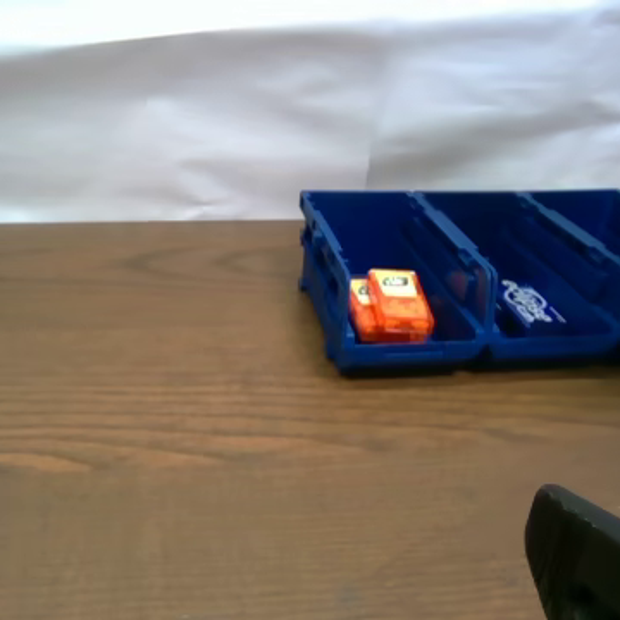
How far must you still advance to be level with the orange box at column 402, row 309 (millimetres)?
282 millimetres
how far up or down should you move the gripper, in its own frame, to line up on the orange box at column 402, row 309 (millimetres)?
97 millimetres down
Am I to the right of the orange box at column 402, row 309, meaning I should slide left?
no
